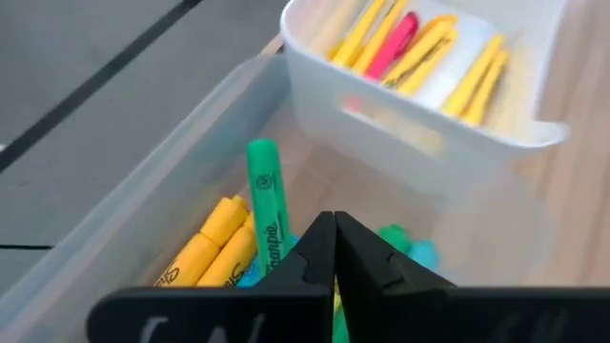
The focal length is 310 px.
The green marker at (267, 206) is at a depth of 14.8 cm.
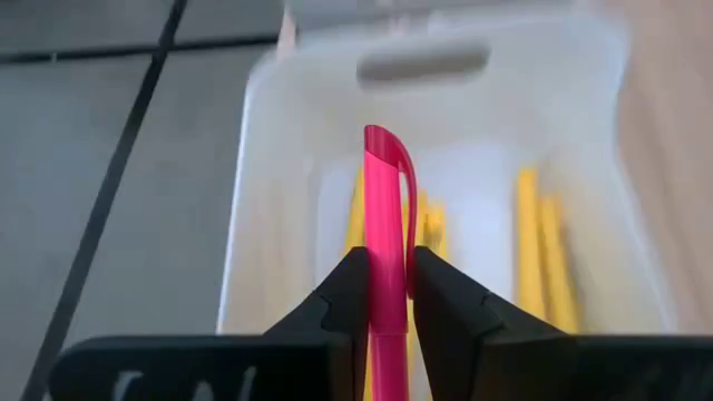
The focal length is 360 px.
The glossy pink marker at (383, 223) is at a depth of 9.8 cm.
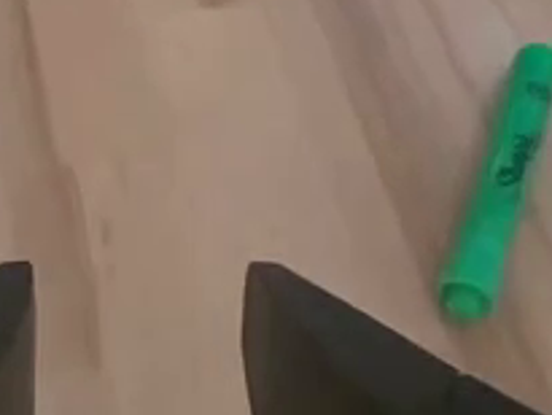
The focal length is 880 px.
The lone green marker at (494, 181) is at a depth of 32.1 cm.
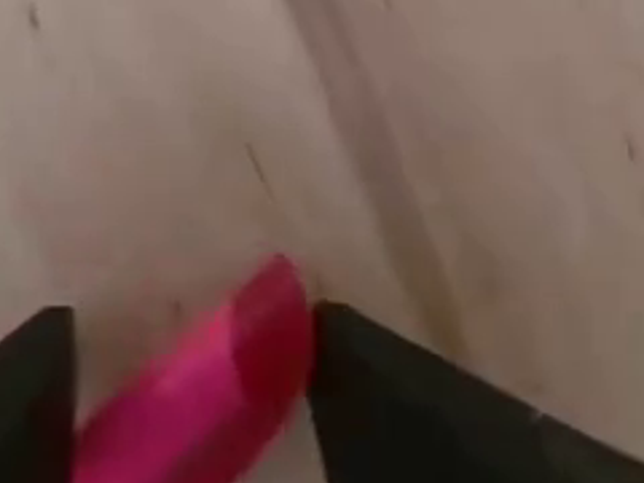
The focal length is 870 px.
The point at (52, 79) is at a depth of 9.9 cm.
